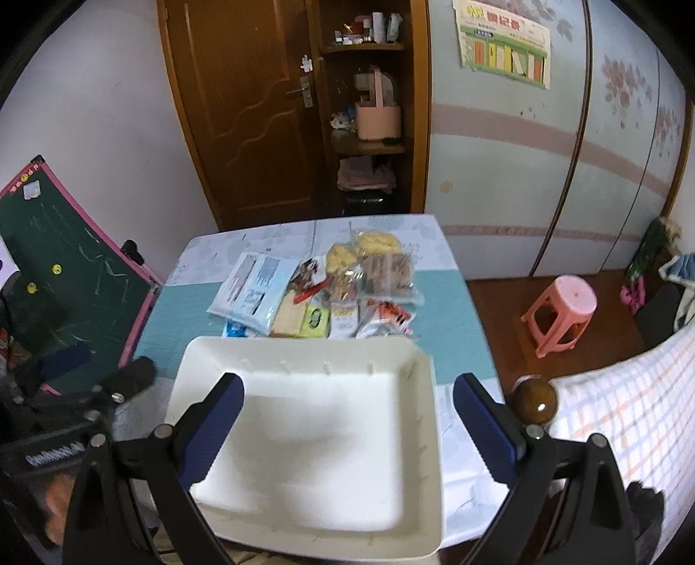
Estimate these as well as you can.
**hey which is further back, the surface at (248, 476) or the surface at (344, 167)**
the surface at (344, 167)

**Give the depth of the surface at (491, 270) relative to the camera. I need it in centimetres.**
128.3 cm

**How much distance lies between the surface at (530, 373) and the surface at (491, 270), point to point in centimetres?**
58.6 cm

**Where along the depth axis is the surface at (530, 373), counting from the camera in centimetres?**
96.6 cm

**From the camera, how far is the surface at (163, 229) in centimetres?**
113.7 cm

**Where along the depth axis is the surface at (154, 247), counting from the camera in centimetres?**
107.8 cm

